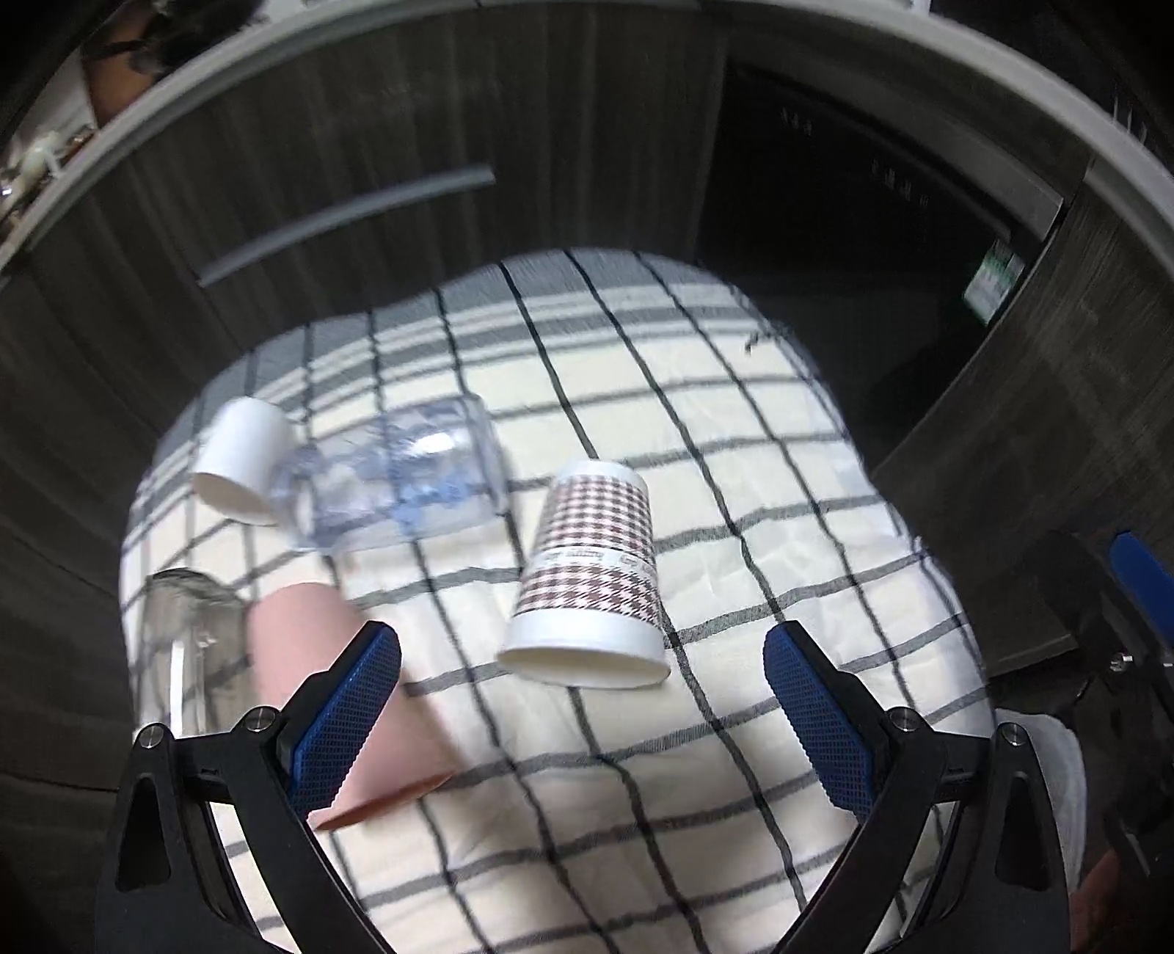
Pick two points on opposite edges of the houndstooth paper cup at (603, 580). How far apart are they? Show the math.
True size ≈ 5.6 cm
Opposite edges: (530, 558), (660, 597)
Apparent size = √((660 − 530)² + (597 − 558)²) = 136 px
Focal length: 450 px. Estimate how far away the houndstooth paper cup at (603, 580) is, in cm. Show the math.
Distance = focal length × true size ÷ apparent size = 450 × 5.6 ÷ 136 = 18.5 cm
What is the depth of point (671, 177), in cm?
70.1
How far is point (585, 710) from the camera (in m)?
0.205
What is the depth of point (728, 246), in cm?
74.0
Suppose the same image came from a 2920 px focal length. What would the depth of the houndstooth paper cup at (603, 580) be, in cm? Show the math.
Distance = focal length × true size ÷ apparent size = 2920 × 5.6 ÷ 136 = 120.2 cm
